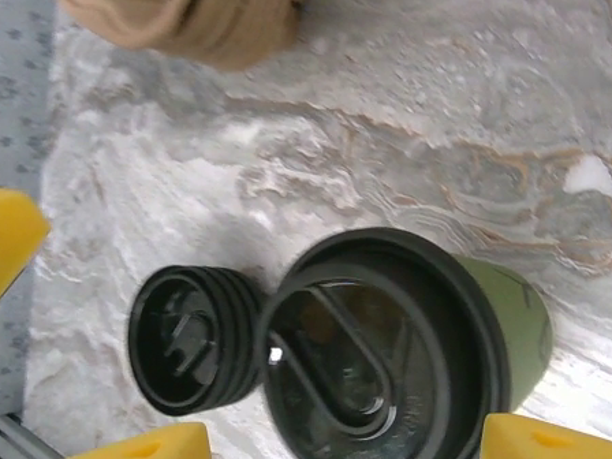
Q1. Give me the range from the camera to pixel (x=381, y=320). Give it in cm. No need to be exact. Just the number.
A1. 15

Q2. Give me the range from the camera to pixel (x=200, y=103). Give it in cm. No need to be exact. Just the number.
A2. 41

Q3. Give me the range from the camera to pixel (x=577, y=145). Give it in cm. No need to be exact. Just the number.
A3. 23

